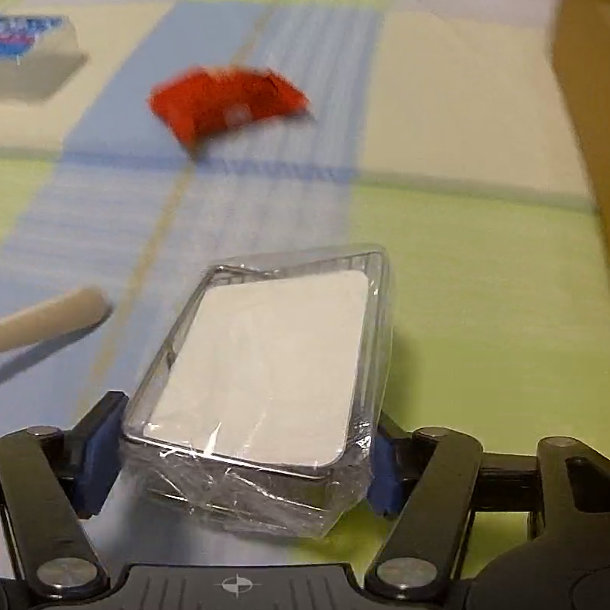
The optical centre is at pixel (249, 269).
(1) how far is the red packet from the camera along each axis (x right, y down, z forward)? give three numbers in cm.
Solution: (-1.7, -7.3, 25.2)
